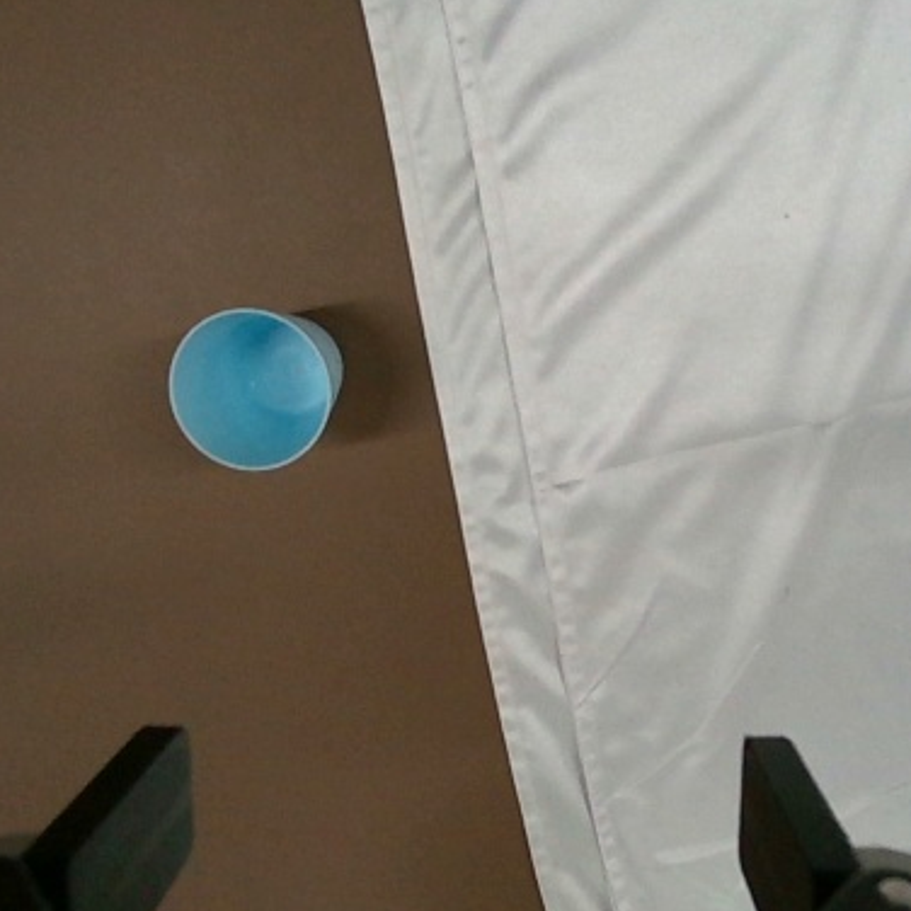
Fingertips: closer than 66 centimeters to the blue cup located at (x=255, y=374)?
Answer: yes
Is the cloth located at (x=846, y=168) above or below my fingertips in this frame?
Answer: above
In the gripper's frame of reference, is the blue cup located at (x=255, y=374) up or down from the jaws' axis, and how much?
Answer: up 2.3 inches
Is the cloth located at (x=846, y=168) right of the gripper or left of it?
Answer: right
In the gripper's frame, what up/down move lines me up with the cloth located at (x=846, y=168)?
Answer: up 6.6 inches
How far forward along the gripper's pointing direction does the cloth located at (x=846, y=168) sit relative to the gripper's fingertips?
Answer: about 13.8 inches
